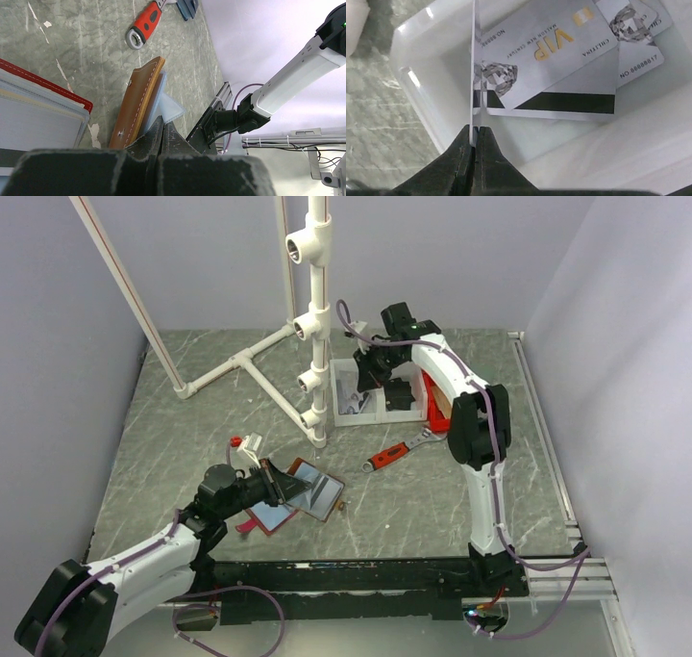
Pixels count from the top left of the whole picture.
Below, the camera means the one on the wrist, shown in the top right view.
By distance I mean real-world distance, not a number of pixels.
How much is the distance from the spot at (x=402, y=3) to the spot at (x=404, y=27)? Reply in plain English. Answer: distance from the spot at (x=402, y=3) to the spot at (x=404, y=27) is roughly 93mm
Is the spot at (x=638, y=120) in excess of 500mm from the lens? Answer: no
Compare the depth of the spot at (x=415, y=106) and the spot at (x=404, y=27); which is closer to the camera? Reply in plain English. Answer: Measured from the camera, the closer of the spot at (x=415, y=106) and the spot at (x=404, y=27) is the spot at (x=404, y=27).
